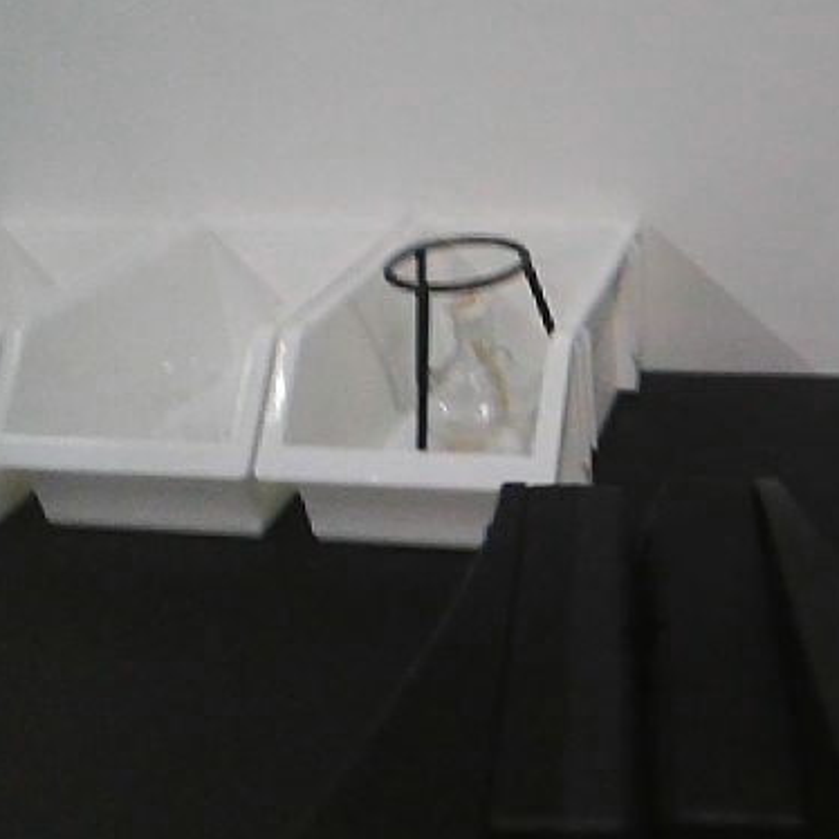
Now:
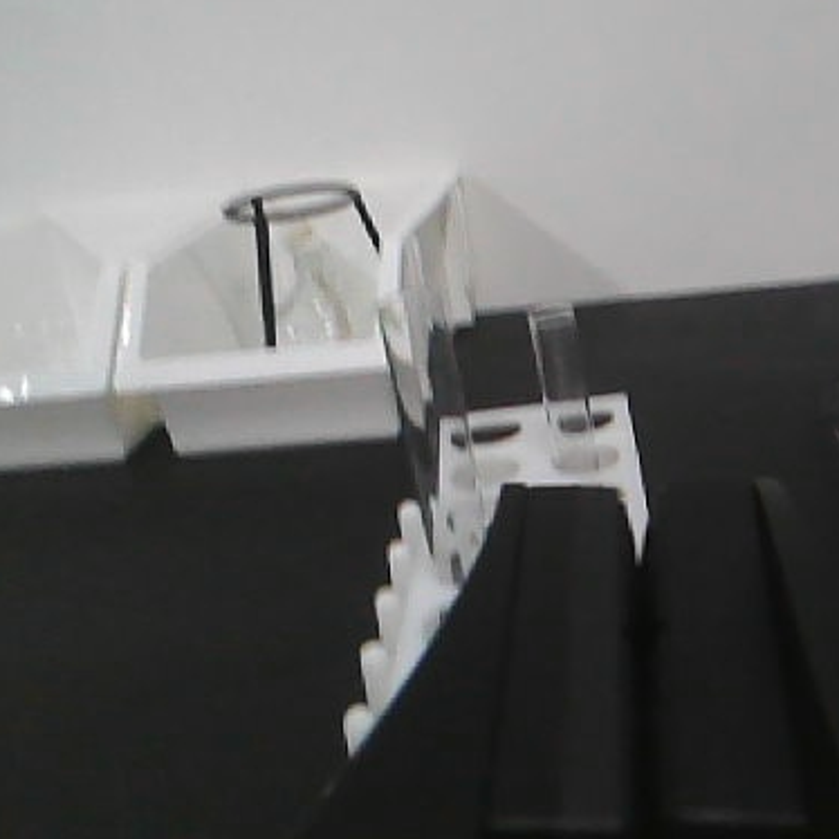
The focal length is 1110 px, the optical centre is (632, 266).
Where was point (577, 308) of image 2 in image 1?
[753, 382]
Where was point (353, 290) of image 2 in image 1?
[514, 366]
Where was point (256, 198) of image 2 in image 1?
[420, 250]
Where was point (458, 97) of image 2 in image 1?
[645, 138]
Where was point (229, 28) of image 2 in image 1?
[404, 43]
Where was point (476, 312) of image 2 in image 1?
[642, 374]
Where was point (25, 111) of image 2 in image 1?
[190, 112]
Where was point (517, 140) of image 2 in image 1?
[706, 190]
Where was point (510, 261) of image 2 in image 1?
[684, 318]
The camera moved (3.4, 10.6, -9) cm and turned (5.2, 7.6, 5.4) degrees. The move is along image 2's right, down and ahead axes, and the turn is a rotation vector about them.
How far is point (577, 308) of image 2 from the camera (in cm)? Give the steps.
In image 1: (753, 382)
Lens distortion: small
With the camera's turn undone = (753, 382) rotated by (-5.2, -7.6, -5.4) degrees = (621, 479)
Shift in y = 479 - 308 = 171 px
Pixels from centre = 479 - 266 = 213 px
Depth = (focal length * move down - pixels from centre * move ahead) / shift = (1110 * 10.6 - 213 * (-9)) / 171 = (11766 - (-1917)) / 171 = 13683 / 171 = 80.0 cm
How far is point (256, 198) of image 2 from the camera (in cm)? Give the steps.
In image 1: (420, 250)
Lens distortion: small
With the camera's turn undone = (420, 250) rotated by (-5.2, -7.6, -5.4) degrees = (266, 380)
Shift in y = 380 - 198 = 182 px
Pixels from centre = 380 - 266 = 114 px
Depth = (focal length * move down - pixels from centre * move ahead) / shift = (1110 * 10.6 - 114 * (-9)) / 182 = (11766 - (-1026)) / 182 = 12792 / 182 = 70.3 cm
